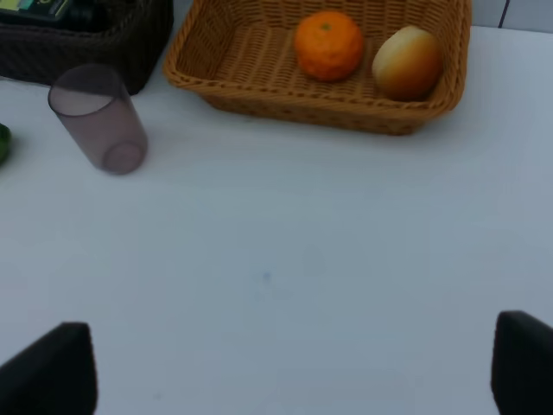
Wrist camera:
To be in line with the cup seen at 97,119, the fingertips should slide 164 millimeters left.
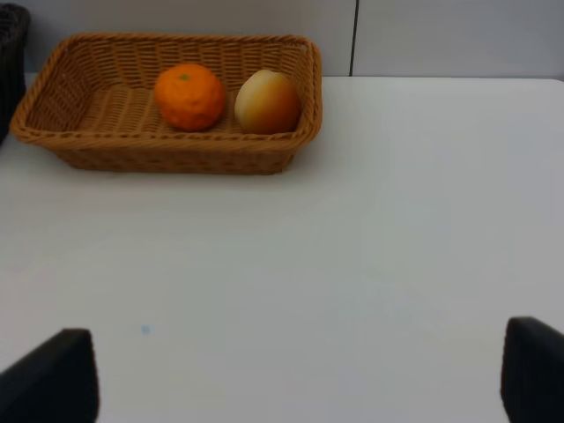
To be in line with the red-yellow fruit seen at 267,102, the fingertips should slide 16 millimeters left.
